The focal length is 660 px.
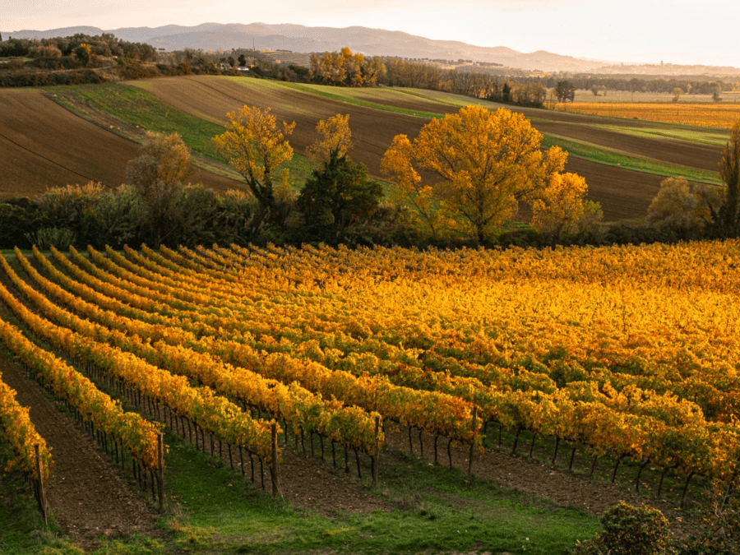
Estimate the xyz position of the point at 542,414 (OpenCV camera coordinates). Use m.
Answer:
(5.80, 4.63, 22.43)

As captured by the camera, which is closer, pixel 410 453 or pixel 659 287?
pixel 410 453

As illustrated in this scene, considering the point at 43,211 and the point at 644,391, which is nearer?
the point at 644,391

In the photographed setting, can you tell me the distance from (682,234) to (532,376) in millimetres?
49821

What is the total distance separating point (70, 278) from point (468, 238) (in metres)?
38.9

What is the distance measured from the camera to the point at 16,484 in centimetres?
2145

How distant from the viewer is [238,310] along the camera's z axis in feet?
137

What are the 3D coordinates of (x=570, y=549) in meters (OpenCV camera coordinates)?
(4.78, 6.50, 15.91)

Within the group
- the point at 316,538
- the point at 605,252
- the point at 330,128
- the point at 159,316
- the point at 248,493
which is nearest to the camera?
the point at 316,538

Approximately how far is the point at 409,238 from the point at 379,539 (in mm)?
53528

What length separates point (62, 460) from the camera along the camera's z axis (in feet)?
76.8

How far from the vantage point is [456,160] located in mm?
71805

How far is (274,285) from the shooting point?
50309 mm

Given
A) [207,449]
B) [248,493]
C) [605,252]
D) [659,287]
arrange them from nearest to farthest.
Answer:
[248,493]
[207,449]
[659,287]
[605,252]

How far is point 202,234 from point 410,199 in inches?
888

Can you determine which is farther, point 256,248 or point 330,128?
point 330,128

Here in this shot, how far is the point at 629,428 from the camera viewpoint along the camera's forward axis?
69.1ft

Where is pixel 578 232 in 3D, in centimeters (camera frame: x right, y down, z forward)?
(2150, -467, 6878)

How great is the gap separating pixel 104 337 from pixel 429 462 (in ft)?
66.9

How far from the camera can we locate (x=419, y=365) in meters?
29.8

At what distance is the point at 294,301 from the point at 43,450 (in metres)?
25.0

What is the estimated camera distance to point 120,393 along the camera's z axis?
100 feet

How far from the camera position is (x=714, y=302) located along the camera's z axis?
137ft
